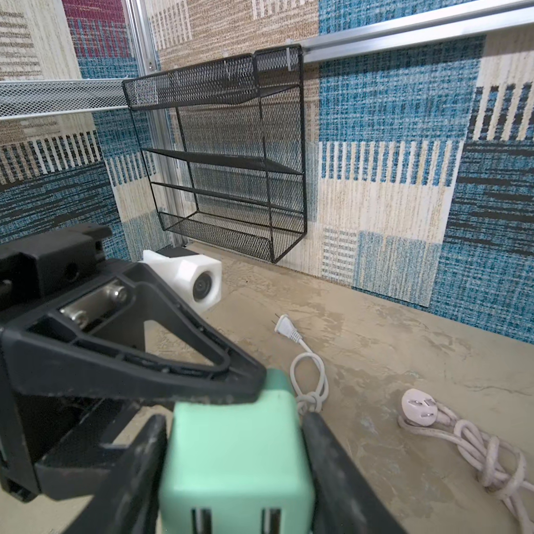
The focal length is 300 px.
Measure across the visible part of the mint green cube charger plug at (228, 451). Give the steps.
Actual span ≈ 3.8 cm
Edges: (167, 451), (305, 451)
Span in the image = 305 - 167 = 138 px
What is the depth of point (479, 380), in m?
0.378
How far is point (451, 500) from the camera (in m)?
0.278
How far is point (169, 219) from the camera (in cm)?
71.0
